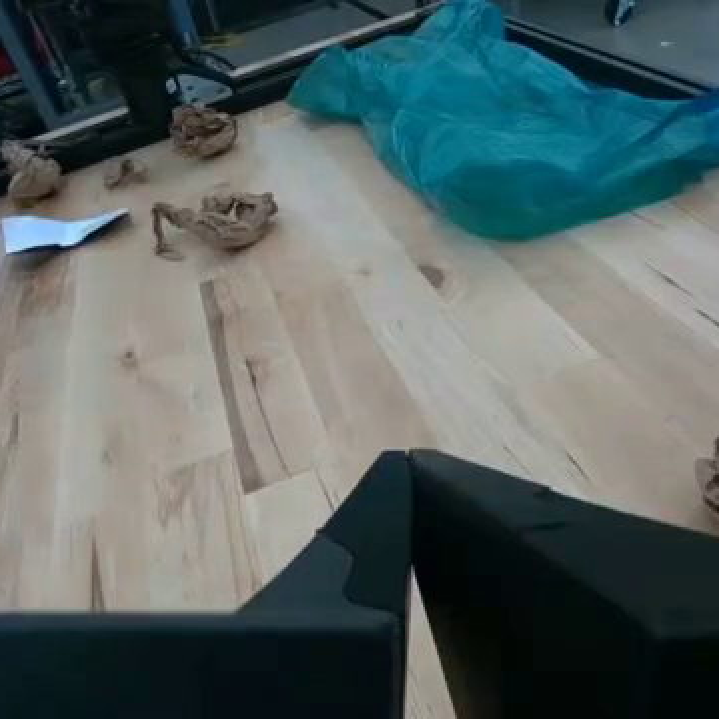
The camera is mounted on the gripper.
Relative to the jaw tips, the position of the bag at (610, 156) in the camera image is higher.
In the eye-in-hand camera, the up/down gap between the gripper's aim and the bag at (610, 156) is 0.035 m up.
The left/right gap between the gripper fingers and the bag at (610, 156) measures 0.156 m right.
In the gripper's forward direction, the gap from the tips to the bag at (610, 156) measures 0.329 m.
